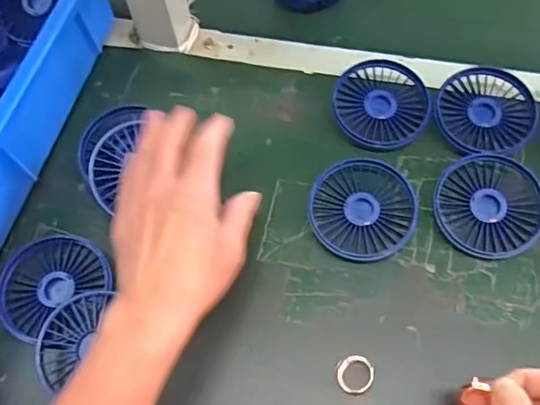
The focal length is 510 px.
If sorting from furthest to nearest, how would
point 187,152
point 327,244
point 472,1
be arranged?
1. point 472,1
2. point 327,244
3. point 187,152

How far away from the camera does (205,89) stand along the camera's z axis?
1.653 feet

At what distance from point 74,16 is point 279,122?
0.20 metres

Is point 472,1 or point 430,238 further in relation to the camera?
point 472,1

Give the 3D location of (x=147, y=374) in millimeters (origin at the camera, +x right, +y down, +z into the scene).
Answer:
(-73, 103, 298)

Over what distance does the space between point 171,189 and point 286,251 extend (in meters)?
0.12

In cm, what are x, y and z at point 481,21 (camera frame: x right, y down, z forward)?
(37.4, -31.7, 90.2)

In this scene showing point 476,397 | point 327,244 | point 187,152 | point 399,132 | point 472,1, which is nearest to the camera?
point 476,397

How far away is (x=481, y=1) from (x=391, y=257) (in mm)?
690

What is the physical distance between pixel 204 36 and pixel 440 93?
23.9cm

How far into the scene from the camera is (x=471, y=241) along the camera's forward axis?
39.9 centimetres

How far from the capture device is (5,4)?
20.28 inches

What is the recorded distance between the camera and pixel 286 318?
39.0 centimetres

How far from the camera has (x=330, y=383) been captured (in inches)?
14.25

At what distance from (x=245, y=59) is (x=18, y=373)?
0.35 meters

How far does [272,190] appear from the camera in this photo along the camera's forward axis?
445mm

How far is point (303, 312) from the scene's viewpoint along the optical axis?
39.1 centimetres

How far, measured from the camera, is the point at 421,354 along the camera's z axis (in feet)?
1.21

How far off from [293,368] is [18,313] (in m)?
0.22

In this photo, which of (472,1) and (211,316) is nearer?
(211,316)

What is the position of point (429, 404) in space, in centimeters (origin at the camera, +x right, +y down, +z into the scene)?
(11.7, 14.8, 35.5)

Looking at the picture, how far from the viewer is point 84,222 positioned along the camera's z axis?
0.46 metres

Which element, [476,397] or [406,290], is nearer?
[476,397]
